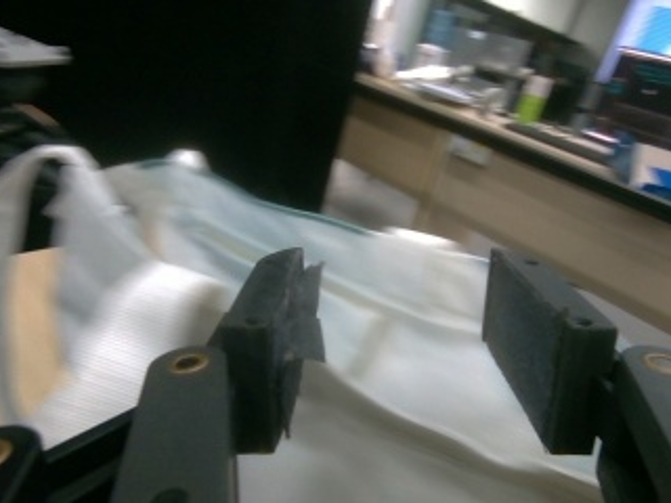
> What's the distance to point (7, 42) from the camera position (cm)? Tell me briefly.
Point (7, 42) sits about 31.1 centimeters away.
> What's the distance to point (634, 451) from the camera position (cm)? Tell me briefly.
Point (634, 451) sits about 6.4 centimeters away.
> What's the distance to point (609, 359) from the camera position (cm)? Tell me briefly.
Point (609, 359) sits about 7.0 centimeters away.
> What's the distance to point (550, 185) from the camera position (cm)? Tell me briefly.
Point (550, 185) sits about 149.2 centimeters away.
> What's the distance to point (3, 133) from the camera position (cm)? Tell me briefly.
Point (3, 133) sits about 31.3 centimeters away.
> What's the distance to point (506, 139) from the camera position (cm)? Tell me briefly.
Point (506, 139) sits about 156.3 centimeters away.
